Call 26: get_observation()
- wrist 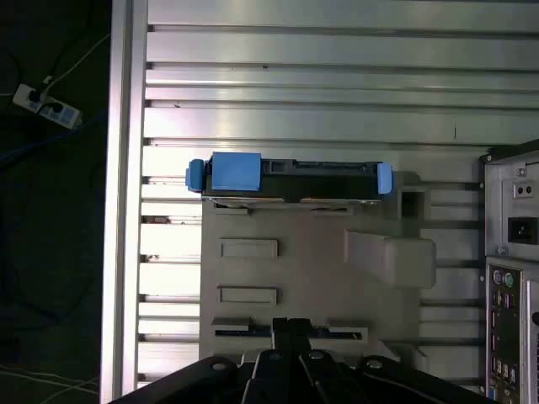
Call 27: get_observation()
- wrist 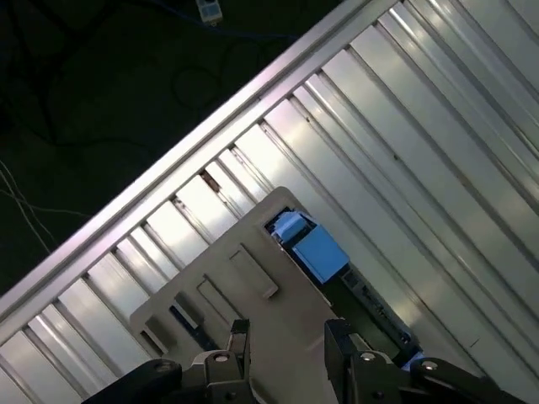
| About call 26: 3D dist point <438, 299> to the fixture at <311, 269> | 135 mm. |
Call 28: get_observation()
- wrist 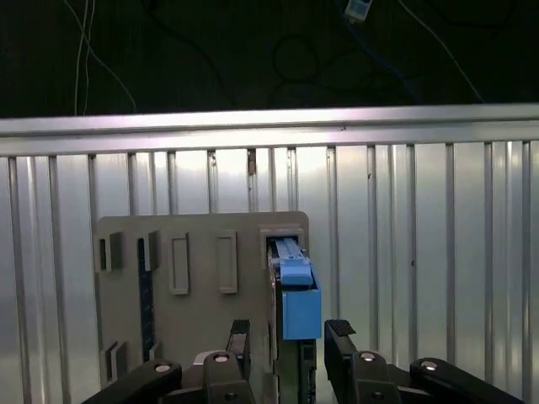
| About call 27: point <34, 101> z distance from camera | 1140 mm. |
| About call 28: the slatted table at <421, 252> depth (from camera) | 338 mm. |
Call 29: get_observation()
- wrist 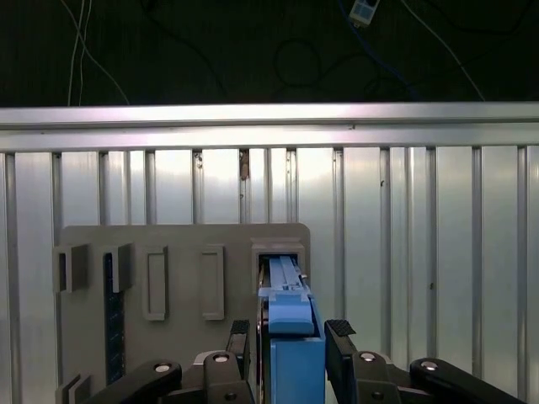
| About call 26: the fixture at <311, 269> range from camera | 328 mm. |
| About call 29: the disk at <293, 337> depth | 127 mm. |
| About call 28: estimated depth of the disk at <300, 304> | 176 mm. |
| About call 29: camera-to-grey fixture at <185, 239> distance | 274 mm. |
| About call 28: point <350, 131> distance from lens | 334 mm. |
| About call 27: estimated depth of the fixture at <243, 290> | 330 mm. |
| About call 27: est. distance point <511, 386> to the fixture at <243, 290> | 294 mm. |
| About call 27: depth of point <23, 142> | 1141 mm. |
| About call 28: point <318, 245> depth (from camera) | 336 mm. |
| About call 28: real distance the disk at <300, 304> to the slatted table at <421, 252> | 213 mm. |
